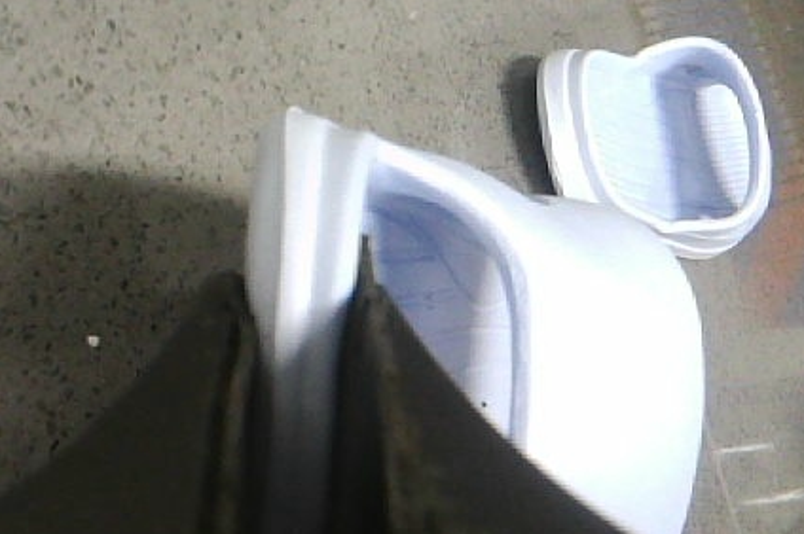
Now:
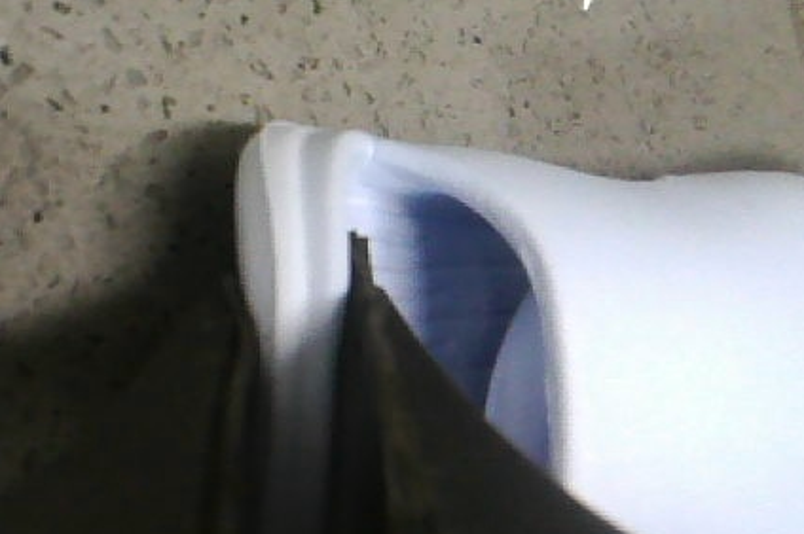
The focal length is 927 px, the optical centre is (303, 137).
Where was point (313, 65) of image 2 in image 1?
[242, 71]
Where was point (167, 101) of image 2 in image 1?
[164, 98]
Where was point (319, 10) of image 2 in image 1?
[240, 37]
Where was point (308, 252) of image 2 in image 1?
moved
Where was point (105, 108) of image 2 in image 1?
[132, 104]
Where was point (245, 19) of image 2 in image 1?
[199, 48]
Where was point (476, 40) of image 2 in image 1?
[341, 47]
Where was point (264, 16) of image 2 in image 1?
[210, 44]
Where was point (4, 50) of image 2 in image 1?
[79, 77]
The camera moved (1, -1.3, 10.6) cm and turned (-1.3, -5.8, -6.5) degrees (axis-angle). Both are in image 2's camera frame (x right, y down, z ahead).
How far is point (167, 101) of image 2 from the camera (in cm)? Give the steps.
Same point in image 1: (164, 98)
Lens distortion: small
Without the rotation = (164, 98) rotated by (1.3, 5.8, 6.5) degrees = (265, 67)
Parallax in x = 265 - 167 = 98 px
Pixels from centre = 265 - 303 = -38 px
Depth = (focal length * move right - pixels from centre * move ahead) / parallax = (927 * 1 - (-38) * 10.6) / 98 = (927 - (-402.8)) / 98 = 1329.8 / 98 = 13.6 cm
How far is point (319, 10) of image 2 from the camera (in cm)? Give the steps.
Same point in image 1: (240, 37)
Lens distortion: small
Without the rotation = (240, 37) rotated by (1.3, 5.8, 6.5) degrees = (347, 15)
Parallax in x = 347 - 319 = 28 px
Pixels from centre = 347 - 303 = 44 px
Depth = (focal length * move right - pixels from centre * move ahead) / parallax = (927 * 1 - 44 * 10.6) / 28 = (927 - 466.4) / 28 = 460.6 / 28 = 16.4 cm
